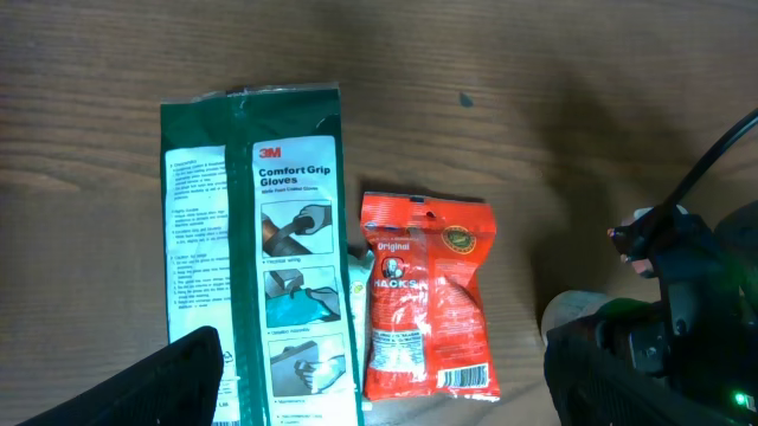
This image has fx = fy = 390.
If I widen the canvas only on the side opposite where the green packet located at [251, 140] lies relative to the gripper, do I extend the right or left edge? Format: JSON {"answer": "right"}
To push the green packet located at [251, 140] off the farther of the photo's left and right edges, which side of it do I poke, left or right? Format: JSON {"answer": "left"}
